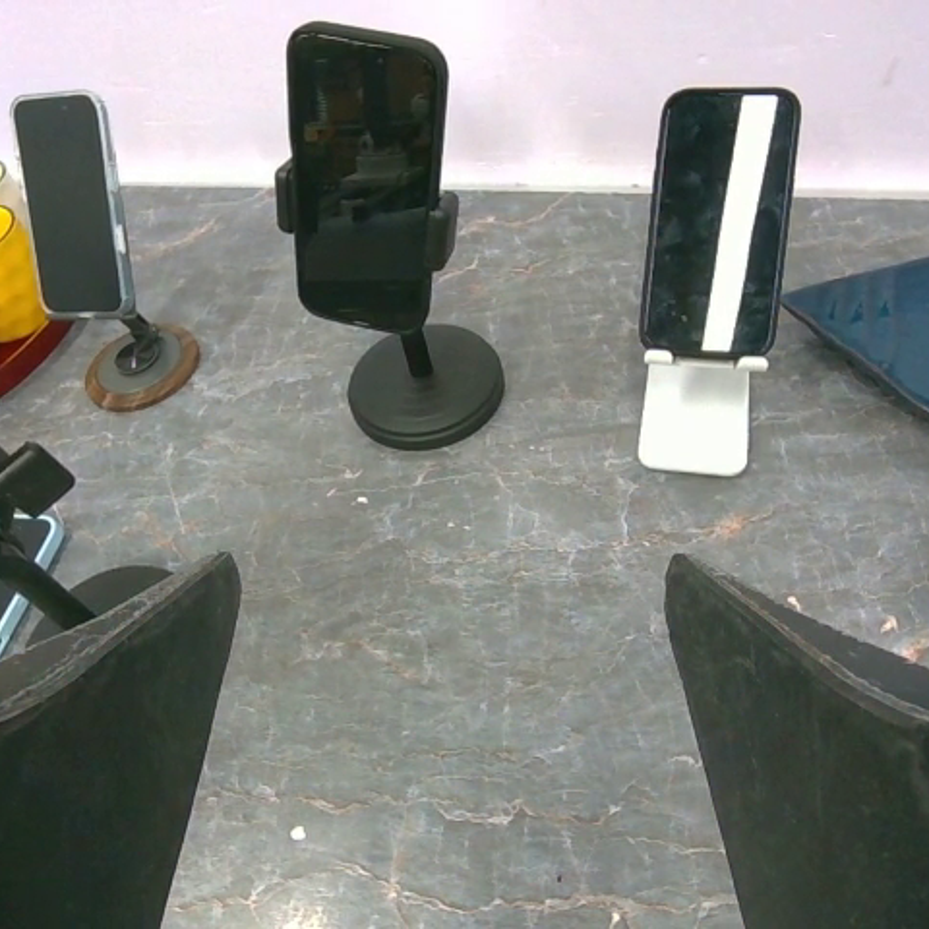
If a plan requires the phone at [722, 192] to be left of the gripper in the camera view, is that requirement met? -> No
Seen from the wrist camera, if a straight sideways move brings the gripper against the phone, which side of the phone, left or right, stays untouched? -> Right
